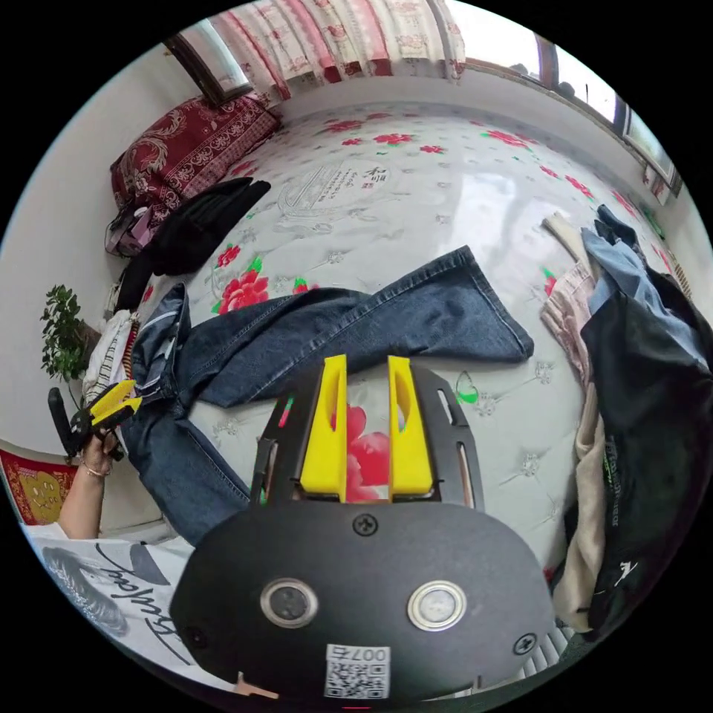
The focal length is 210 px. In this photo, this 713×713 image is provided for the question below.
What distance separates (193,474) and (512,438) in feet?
2.040

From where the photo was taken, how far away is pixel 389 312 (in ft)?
1.113

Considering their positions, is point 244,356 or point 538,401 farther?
point 244,356

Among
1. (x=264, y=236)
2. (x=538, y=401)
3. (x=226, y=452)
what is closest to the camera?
(x=538, y=401)

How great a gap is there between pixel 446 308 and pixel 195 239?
2.330ft

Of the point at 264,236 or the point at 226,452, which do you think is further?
the point at 264,236

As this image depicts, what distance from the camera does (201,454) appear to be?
350 millimetres

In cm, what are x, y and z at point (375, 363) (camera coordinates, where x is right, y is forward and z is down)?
(3.5, 33.2, -0.1)

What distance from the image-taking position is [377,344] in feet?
1.075

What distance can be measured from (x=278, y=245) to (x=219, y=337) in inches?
10.90

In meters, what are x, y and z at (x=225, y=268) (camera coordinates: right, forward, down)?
(-0.374, 0.505, -0.278)

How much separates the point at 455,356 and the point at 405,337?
0.083 m

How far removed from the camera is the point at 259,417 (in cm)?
35.9

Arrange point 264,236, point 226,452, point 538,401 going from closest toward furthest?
point 538,401 → point 226,452 → point 264,236

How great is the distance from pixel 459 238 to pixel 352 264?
0.241 meters

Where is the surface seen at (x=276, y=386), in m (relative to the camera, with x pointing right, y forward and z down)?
(-0.135, 0.352, 0.040)

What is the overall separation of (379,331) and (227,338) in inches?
13.19

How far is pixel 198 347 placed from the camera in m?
0.428

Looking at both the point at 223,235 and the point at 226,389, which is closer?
the point at 226,389

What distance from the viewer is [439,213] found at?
0.394 metres

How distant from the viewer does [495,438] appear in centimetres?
26.7

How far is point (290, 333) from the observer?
1.255 feet

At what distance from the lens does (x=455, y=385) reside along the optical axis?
30.1cm
